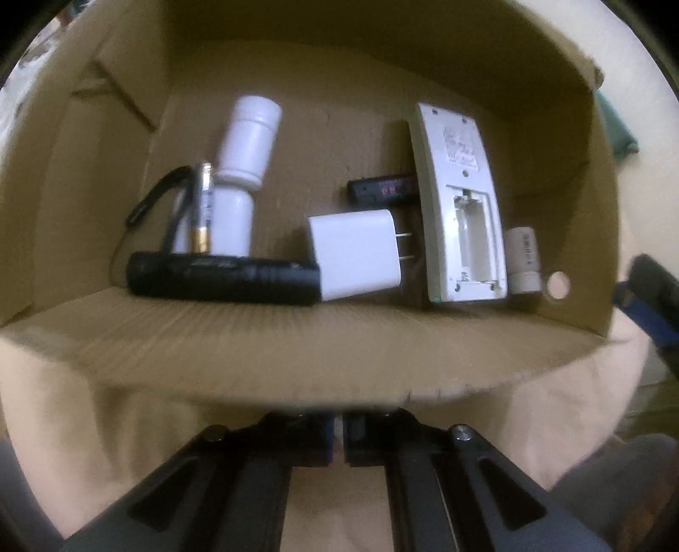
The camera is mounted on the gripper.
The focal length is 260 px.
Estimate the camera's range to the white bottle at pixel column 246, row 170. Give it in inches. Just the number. 4.2
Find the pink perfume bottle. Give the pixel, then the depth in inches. not visible
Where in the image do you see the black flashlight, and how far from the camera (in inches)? column 223, row 277, 3.9 in
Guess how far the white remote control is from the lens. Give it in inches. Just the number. 4.9
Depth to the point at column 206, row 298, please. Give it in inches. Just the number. 4.0
